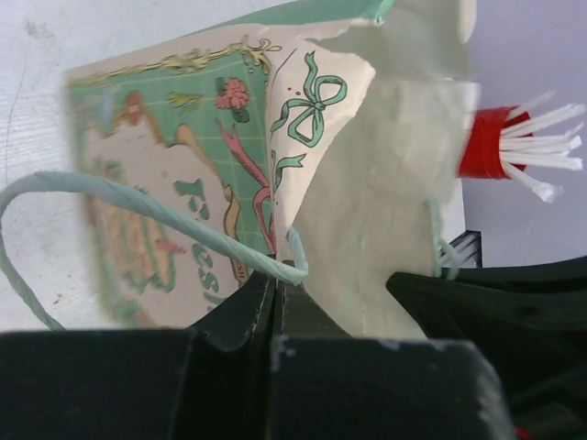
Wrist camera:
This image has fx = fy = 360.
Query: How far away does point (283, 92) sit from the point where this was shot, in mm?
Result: 128 mm.
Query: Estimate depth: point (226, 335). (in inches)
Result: 2.8 in.
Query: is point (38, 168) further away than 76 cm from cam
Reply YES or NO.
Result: NO.
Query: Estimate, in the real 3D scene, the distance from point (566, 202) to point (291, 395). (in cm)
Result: 77.4 cm.
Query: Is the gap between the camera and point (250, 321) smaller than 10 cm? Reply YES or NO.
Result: YES.
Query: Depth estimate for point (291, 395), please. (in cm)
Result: 3.0 cm.
